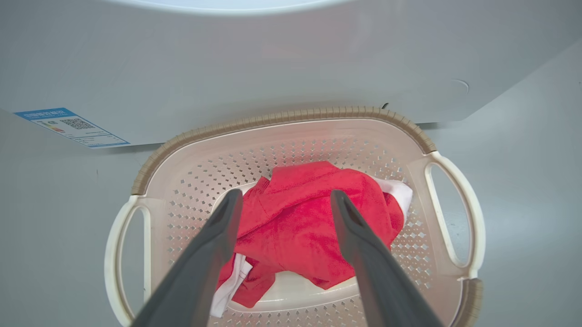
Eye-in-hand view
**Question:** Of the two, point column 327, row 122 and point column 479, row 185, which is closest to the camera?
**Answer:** point column 327, row 122

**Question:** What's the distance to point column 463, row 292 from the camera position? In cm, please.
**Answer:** 17.2

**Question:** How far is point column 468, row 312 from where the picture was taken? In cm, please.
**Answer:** 17.1

